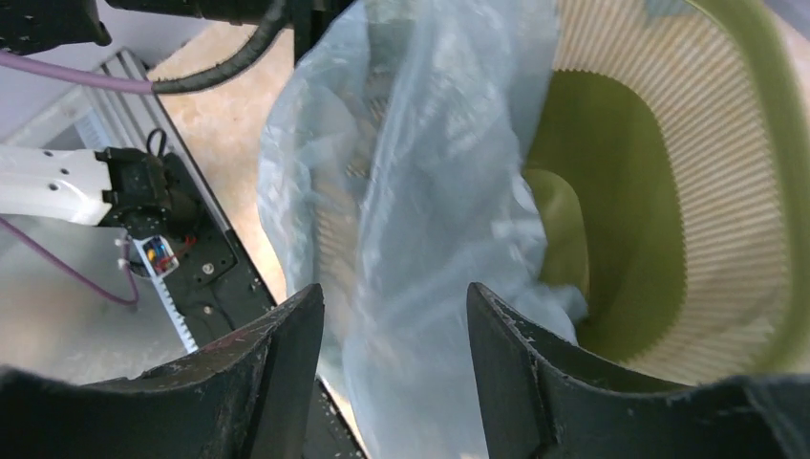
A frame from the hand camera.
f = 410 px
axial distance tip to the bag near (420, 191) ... 8.0 cm
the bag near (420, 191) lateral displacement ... 1.2 cm to the right
